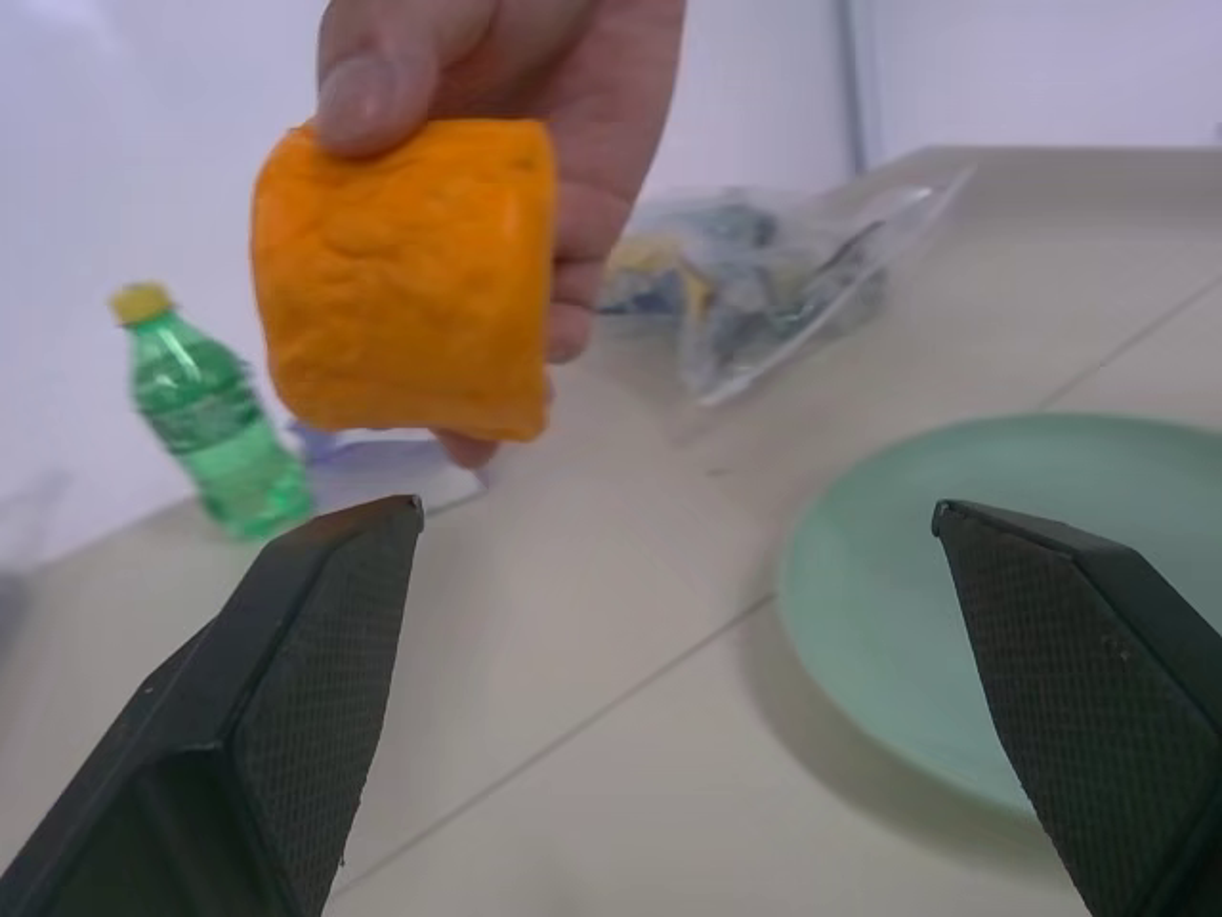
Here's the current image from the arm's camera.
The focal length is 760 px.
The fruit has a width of 1.9 inches.
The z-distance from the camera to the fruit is 4.6 inches.
